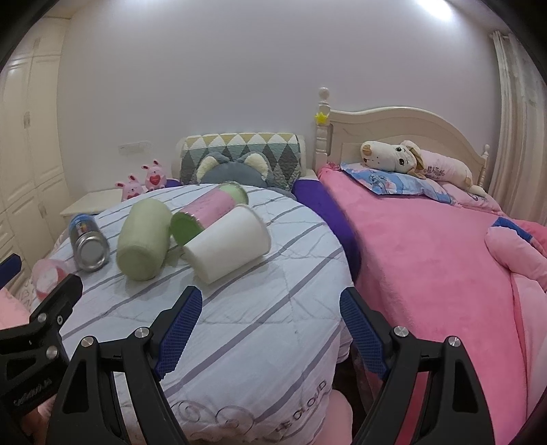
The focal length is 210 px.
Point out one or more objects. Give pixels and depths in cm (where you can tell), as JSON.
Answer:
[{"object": "pink cup", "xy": [47, 274]}, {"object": "blue-black metal can", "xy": [87, 243]}, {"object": "pink blanket", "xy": [427, 259], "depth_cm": 49.3}, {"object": "patterned cushion", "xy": [239, 154], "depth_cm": 103.7}, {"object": "plush dog", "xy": [410, 160], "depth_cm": 95.0}, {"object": "striped cloth", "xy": [256, 308], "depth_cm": 20.4}]

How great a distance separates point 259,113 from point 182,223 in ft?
3.55

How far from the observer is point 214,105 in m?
1.05

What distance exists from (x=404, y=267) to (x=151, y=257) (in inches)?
22.43

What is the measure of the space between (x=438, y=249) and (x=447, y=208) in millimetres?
511

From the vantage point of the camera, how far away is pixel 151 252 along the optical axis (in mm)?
216

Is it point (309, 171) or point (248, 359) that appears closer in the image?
point (248, 359)

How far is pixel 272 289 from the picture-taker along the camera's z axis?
0.23 metres

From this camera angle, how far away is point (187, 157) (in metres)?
1.04

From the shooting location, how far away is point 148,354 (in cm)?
6.3

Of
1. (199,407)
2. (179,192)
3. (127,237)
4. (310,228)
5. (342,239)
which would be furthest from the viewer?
(342,239)

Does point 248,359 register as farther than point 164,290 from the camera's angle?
No

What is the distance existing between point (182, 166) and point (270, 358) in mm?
1125

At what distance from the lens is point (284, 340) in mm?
173

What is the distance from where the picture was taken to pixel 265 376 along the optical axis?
143 mm

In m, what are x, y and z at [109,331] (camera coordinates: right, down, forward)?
(-0.170, 0.102, 0.158)

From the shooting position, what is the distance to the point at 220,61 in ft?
2.94

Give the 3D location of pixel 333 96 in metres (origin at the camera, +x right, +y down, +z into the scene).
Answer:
(0.376, -0.819, 1.014)
